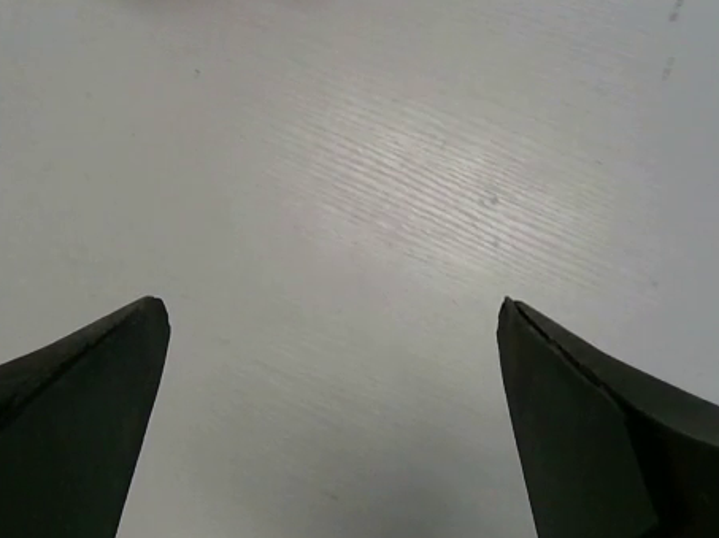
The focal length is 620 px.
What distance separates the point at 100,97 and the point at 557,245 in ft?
0.917

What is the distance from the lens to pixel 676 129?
0.321 meters

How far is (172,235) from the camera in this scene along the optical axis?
0.357 m

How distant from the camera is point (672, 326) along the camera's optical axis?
31.5cm

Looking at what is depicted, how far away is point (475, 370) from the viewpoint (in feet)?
1.073

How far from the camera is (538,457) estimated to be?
12.0 cm

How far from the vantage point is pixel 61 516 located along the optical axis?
0.098 m

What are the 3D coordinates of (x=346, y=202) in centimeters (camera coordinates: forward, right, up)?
(34.4, -0.7, 3.7)

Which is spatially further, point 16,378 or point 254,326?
point 254,326

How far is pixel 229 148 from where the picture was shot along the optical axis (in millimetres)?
356

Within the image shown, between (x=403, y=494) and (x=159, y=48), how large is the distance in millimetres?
291

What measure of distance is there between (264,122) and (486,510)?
241mm

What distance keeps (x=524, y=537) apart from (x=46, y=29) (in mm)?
403

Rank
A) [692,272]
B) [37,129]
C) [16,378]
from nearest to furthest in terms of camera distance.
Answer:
[16,378]
[692,272]
[37,129]

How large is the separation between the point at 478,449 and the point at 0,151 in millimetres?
332

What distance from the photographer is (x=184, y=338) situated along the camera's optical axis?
1.152 ft

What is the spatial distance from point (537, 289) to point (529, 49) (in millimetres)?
131

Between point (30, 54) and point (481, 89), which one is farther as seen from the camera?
point (30, 54)

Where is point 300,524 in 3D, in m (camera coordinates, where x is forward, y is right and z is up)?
(0.334, -0.031, -0.136)

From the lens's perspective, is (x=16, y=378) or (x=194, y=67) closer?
(x=16, y=378)

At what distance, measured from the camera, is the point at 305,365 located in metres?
0.340

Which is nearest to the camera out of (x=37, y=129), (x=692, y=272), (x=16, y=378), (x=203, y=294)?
(x=16, y=378)

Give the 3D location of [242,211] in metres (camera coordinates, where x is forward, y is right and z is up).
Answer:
(0.352, -0.067, 0.033)
